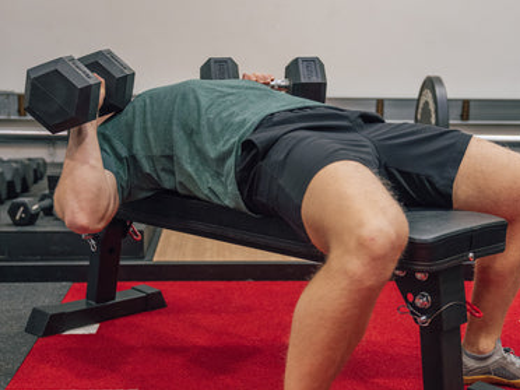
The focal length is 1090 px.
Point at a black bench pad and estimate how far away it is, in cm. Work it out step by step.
Pixel: (278, 236)
Edge pixels: (119, 214), (502, 242)
Apparent span = √((502 - 119)² + (242 - 214)²) = 384 px
Physical span ≈ 73.2 cm
Depth = focal length · physical span / apparent span = 1090 · 73.2 / 384 = 207.8 cm
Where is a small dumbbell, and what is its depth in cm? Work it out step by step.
Pixel: (292, 81)
Edge pixels: (200, 67), (326, 81)
Apparent span = √((326 - 200)² + (81 - 67)²) = 127 px
Physical span ≈ 32.5 cm
Depth = focal length · physical span / apparent span = 1090 · 32.5 / 127 = 278.9 cm
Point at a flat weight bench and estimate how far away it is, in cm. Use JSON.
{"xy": [413, 280], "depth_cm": 193.6}
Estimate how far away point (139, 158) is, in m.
2.198
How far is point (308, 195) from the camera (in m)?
1.845
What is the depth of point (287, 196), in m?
1.896
